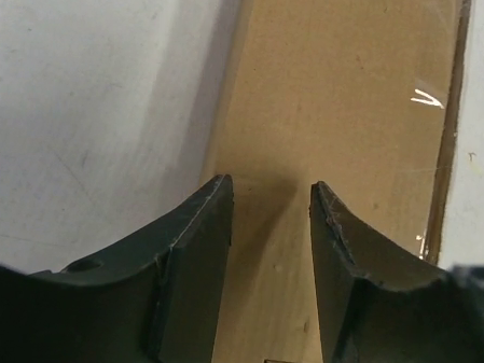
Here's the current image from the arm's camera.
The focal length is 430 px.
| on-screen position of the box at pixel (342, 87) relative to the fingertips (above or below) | Above. |
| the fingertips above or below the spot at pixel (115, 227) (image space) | Above. |
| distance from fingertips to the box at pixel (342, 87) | 53 millimetres. |
